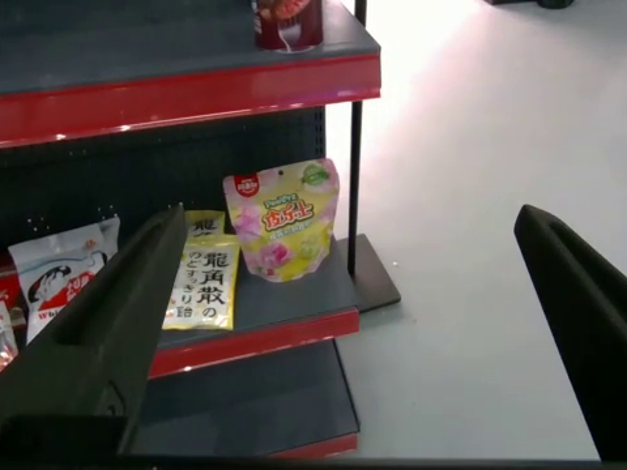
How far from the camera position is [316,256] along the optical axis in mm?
743

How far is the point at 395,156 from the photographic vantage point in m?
1.84

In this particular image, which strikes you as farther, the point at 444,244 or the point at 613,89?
the point at 613,89

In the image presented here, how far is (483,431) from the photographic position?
106.7cm

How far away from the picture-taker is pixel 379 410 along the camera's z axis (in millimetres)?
1096

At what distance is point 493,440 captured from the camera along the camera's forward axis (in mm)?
1053

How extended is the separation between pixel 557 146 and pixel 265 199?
177.3 cm

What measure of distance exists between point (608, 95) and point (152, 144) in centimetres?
239.3

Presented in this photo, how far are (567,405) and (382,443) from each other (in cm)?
50.3

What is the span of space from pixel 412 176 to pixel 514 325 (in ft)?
2.37

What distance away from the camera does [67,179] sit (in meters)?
0.76

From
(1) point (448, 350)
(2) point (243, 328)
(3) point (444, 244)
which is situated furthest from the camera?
(3) point (444, 244)

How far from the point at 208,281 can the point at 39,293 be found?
0.26m

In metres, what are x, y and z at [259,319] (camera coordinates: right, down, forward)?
(-0.085, 0.136, 0.690)

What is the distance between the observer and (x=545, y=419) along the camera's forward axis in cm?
108.7

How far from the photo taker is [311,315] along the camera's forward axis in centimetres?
69.7

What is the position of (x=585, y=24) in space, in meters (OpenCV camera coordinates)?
(1.803, -1.396, 2.827)

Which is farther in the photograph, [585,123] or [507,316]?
[585,123]

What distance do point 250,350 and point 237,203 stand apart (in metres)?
0.23

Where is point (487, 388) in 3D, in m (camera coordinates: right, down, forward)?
(0.467, 0.410, 1.142)

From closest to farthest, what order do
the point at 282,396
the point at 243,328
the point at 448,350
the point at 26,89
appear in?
the point at 26,89, the point at 243,328, the point at 282,396, the point at 448,350

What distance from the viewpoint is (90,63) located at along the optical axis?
0.39 meters

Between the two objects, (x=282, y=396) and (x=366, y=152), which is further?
(x=366, y=152)
